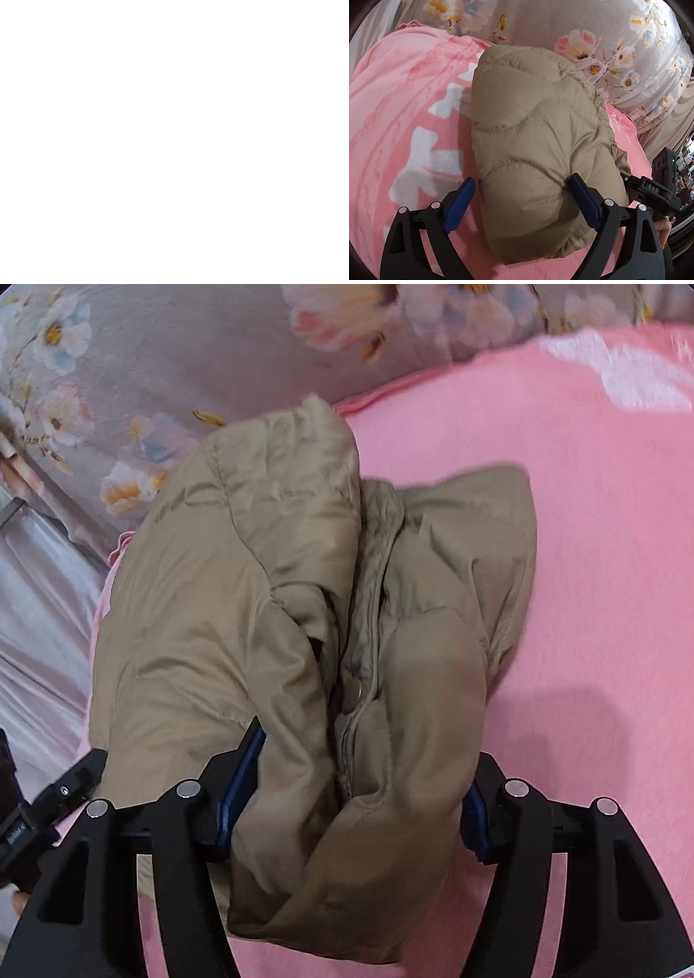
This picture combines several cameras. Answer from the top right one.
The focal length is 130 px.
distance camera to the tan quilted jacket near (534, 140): 0.104 m
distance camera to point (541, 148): 0.103 m
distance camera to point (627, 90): 0.615 m
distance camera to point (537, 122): 0.110 m
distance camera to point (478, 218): 0.126 m
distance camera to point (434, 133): 0.168 m
